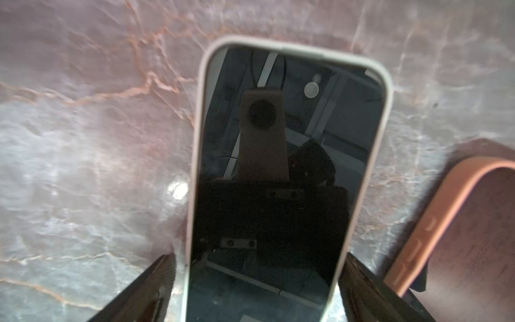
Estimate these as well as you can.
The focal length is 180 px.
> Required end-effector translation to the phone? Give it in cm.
Move 1 cm right, 8 cm up and 1 cm forward.
